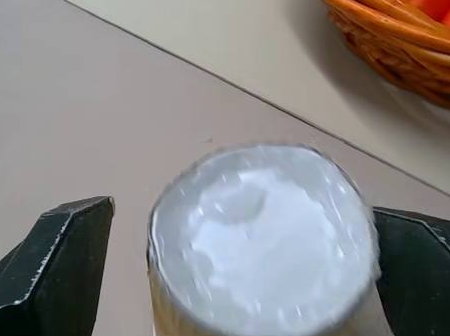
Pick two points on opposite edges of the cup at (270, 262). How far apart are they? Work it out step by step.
Real size ≈ 5.0 cm
Opposite edges: (148, 264), (376, 261)
Size in the image = sqrt((376 - 148)^2 + (264 - 261)^2) = 228 px
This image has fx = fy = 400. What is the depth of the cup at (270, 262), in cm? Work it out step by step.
Depth = focal length * real size / size in the image = 400 * 5.0 / 228 = 8.8 cm
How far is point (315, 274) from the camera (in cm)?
8.4
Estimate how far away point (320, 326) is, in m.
0.078
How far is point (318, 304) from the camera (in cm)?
8.1
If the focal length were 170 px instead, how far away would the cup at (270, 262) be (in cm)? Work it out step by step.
Depth = focal length * real size / size in the image = 170 * 5.0 / 228 = 3.7 cm
